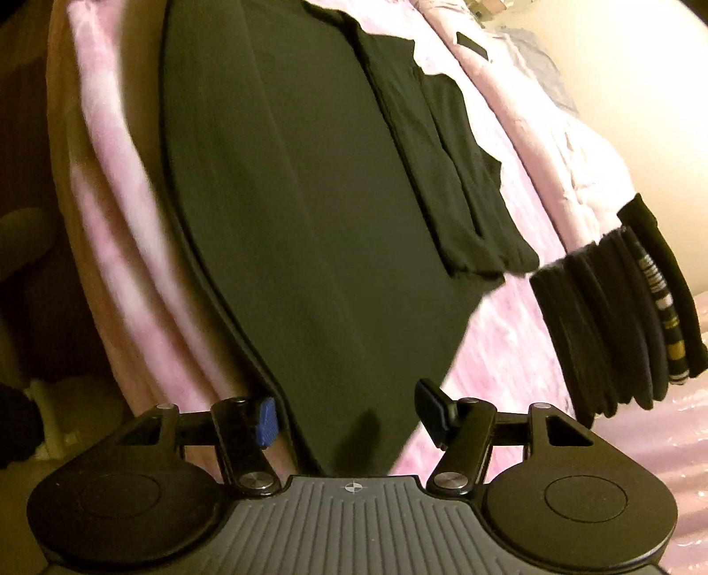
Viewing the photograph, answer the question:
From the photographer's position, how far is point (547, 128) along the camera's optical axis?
88.3cm

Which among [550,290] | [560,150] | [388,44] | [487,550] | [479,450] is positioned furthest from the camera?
[560,150]

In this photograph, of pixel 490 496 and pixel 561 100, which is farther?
pixel 561 100

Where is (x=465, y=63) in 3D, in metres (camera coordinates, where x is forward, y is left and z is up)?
(0.850, -0.405, 0.809)

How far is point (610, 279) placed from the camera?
481 millimetres

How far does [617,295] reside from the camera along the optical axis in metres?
0.472

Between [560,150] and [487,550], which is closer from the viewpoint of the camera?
[487,550]

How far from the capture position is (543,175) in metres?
0.885

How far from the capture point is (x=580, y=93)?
4.034 feet

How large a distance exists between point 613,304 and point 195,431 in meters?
0.690

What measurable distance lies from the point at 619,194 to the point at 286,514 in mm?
1607

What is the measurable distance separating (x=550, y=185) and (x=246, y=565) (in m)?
1.173

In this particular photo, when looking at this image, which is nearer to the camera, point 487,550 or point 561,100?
point 487,550

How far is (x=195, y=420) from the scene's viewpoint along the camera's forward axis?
80 mm

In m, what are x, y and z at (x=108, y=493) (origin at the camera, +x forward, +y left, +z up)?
(0.043, 0.047, -0.038)

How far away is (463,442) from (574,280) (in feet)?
2.062

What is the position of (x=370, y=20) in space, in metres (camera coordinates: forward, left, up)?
(0.410, -0.040, 0.484)

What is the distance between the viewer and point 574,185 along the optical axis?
3.119ft

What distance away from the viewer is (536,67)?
1.191m

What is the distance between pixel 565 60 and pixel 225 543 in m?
2.249

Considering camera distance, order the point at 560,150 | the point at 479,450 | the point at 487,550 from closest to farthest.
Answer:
the point at 487,550, the point at 479,450, the point at 560,150

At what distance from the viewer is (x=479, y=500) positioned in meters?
0.051

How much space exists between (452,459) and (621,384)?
2.275ft
